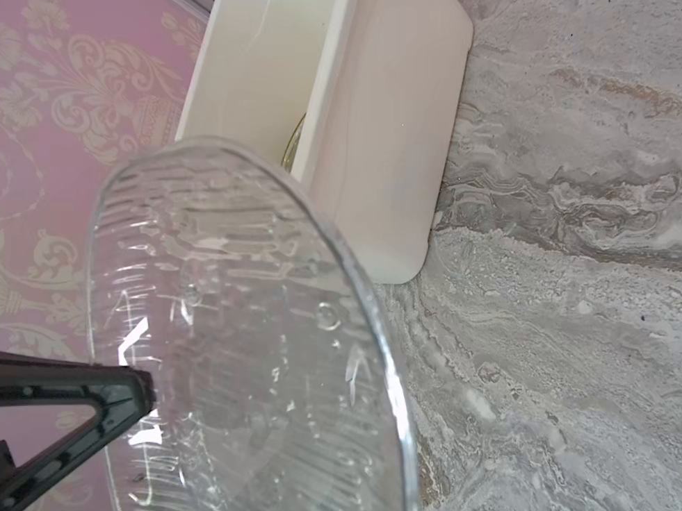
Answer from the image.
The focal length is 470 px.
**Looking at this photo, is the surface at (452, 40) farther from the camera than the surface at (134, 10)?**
No

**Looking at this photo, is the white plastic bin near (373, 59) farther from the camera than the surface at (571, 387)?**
Yes

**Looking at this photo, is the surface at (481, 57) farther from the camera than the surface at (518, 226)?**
Yes

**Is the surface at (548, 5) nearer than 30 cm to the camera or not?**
No

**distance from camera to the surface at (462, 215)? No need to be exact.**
44 cm

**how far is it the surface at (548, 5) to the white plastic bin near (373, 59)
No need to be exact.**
19 cm

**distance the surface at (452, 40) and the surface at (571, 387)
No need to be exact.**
33 cm

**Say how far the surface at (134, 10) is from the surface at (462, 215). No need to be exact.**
59 cm

